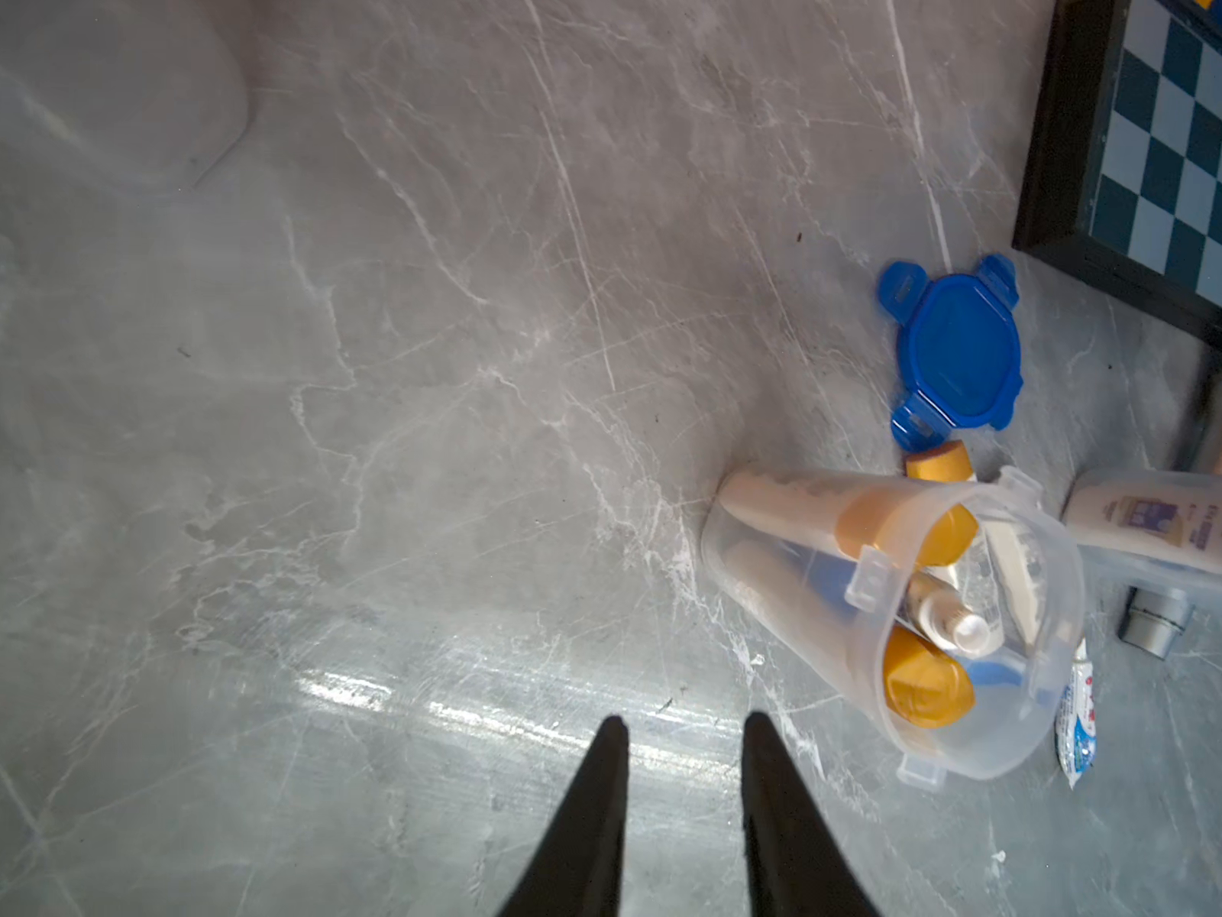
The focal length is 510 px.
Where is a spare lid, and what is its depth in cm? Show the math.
Location: (958, 349)
Edge pixels: (945, 277), (961, 429)
Apparent span = sqrt((961 - 945)^2 + (429 - 277)^2) = 153 px
True span ≈ 8.4 cm
Distance = focal length * true span / apparent span = 510 * 8.4 / 153 = 28.0 cm
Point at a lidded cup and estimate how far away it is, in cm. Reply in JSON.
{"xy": [1210, 540], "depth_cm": 28.0}
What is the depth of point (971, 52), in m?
0.307
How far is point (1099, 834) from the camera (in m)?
0.393
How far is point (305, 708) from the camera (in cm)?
20.9
